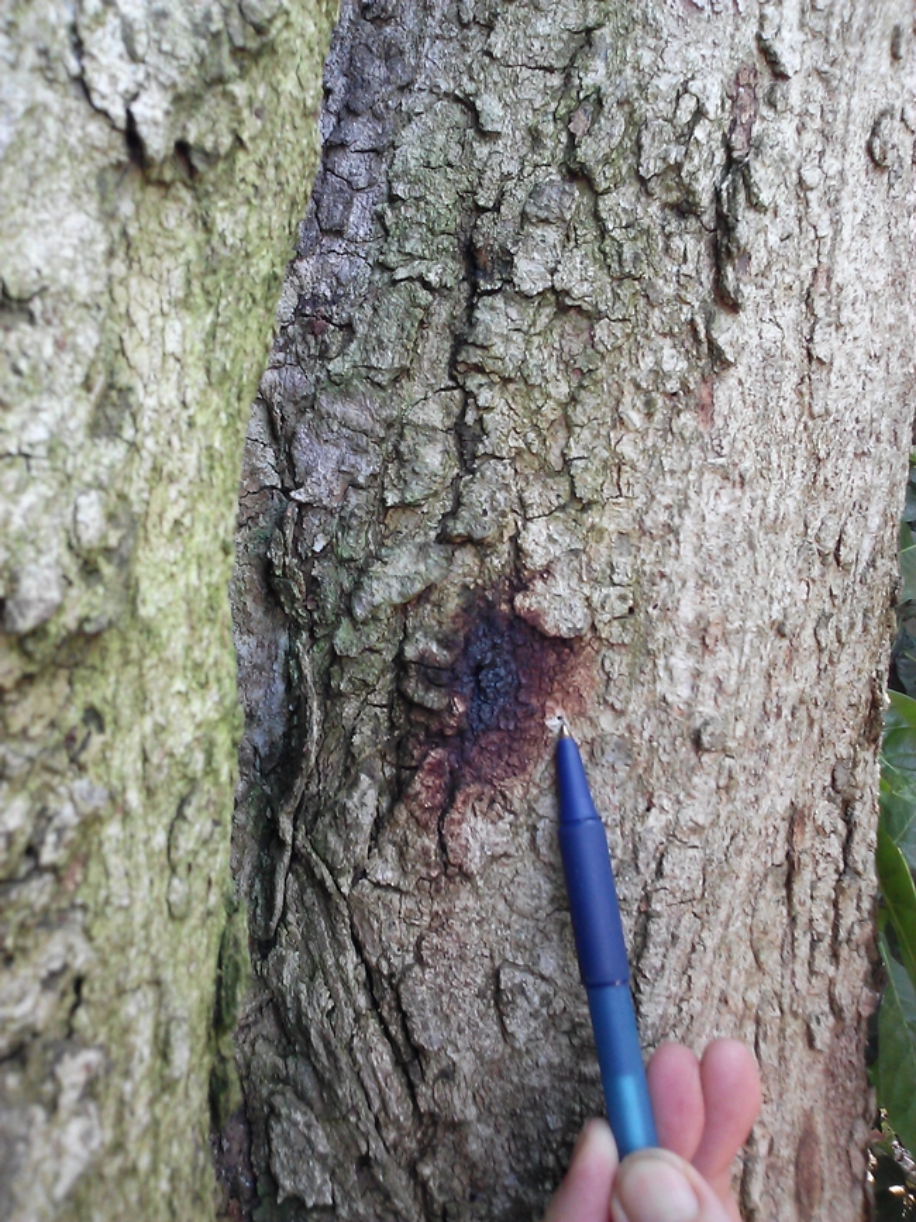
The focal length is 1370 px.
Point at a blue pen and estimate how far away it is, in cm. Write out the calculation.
Pixel: (603, 953)
Edge pixels: (561, 729), (637, 1148)
Size in pixels = sqrt((637 - 561)**2 + (1148 - 729)**2) = 426 px
Physical size ~ 9.4 cm
Depth = focal length * physical size / size in pixels = 1370 * 9.4 / 426 = 30.2 cm
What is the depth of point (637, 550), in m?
0.324
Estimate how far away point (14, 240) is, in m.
0.235
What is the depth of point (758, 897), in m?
0.338
